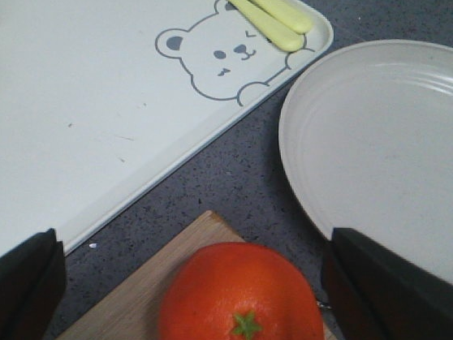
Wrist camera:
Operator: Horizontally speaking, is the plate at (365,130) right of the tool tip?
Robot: Yes.
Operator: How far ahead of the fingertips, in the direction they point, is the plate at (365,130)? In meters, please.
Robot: 0.182 meters.
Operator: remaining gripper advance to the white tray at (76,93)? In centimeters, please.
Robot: 20.4 centimeters.
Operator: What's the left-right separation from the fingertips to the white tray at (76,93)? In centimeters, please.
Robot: Left 8.4 centimeters.
